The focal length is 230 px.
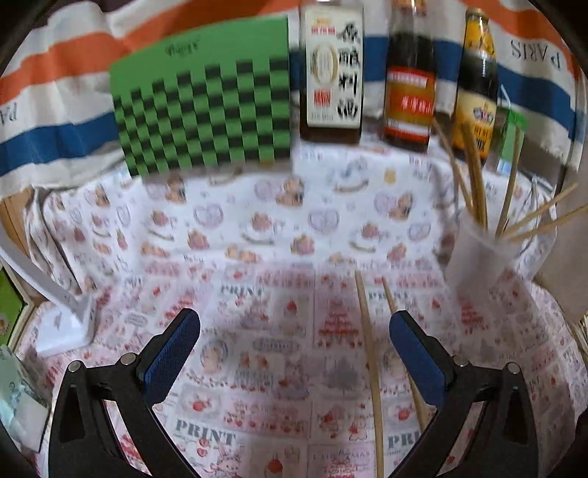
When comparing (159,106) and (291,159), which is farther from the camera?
(291,159)

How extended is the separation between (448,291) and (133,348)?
0.39 metres

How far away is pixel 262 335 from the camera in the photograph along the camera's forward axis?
212mm

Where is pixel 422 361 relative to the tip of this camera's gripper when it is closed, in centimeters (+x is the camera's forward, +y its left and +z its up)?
(-6.0, -5.2, -1.1)

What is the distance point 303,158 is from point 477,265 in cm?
23.6

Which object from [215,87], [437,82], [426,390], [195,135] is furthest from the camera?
[437,82]

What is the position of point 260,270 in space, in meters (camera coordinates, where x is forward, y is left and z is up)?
(0.288, 0.042, -0.033)

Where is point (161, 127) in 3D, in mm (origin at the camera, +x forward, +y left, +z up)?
(161, 120, 109)

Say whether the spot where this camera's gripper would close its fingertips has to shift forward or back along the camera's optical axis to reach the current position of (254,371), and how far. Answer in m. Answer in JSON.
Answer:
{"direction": "forward", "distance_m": 0.051}

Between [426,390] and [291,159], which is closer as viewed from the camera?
[426,390]

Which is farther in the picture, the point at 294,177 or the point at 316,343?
the point at 294,177

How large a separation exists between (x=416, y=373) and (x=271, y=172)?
0.21 m

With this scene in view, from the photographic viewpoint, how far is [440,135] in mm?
198

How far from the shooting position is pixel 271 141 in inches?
7.10

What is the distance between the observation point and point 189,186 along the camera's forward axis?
0.23m

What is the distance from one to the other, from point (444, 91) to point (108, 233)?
526 millimetres

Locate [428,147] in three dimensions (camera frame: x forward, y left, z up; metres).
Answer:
(0.257, -0.193, 0.138)

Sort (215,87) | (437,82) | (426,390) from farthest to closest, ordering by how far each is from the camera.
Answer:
(437,82), (215,87), (426,390)

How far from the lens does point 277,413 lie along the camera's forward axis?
0.487ft

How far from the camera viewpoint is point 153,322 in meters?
0.22

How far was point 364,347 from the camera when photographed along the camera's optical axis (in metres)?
0.20

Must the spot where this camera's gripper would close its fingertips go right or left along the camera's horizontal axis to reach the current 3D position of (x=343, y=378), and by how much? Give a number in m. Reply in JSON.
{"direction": "right", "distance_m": 0.046}

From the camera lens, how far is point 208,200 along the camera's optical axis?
0.775ft

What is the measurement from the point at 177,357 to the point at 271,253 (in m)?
0.22

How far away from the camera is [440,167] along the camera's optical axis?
211 mm

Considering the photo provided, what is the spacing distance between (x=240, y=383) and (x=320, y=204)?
20.0 centimetres

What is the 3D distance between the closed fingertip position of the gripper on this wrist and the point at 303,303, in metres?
0.12
